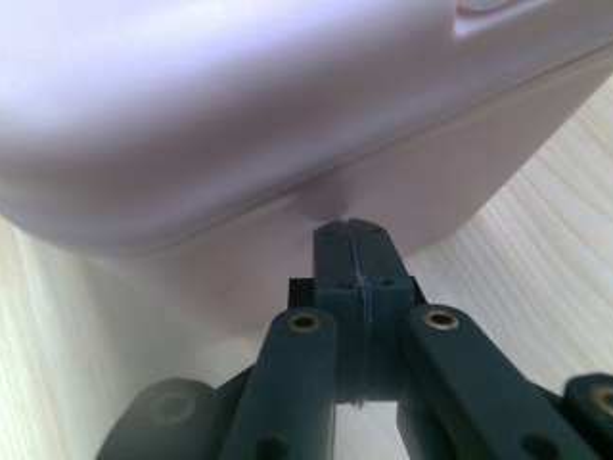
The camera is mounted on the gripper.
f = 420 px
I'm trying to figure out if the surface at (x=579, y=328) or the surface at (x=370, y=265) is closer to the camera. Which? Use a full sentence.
Between the surface at (x=579, y=328) and the surface at (x=370, y=265), the one more in the foreground is the surface at (x=370, y=265).

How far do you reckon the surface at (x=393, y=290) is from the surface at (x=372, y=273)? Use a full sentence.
The direct distance between the surface at (x=393, y=290) and the surface at (x=372, y=273) works out to 0.006 m.

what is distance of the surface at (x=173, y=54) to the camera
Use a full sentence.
Along the camera's viewing axis, the surface at (x=173, y=54) is 0.063 m out.

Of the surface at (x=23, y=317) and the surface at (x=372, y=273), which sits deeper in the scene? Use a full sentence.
Depth comparison of the surface at (x=23, y=317) and the surface at (x=372, y=273): the farther is the surface at (x=23, y=317).

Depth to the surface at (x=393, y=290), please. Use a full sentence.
The depth of the surface at (x=393, y=290) is 0.079 m.

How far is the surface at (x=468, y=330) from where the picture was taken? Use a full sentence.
The surface at (x=468, y=330) appears at a camera distance of 0.068 m.

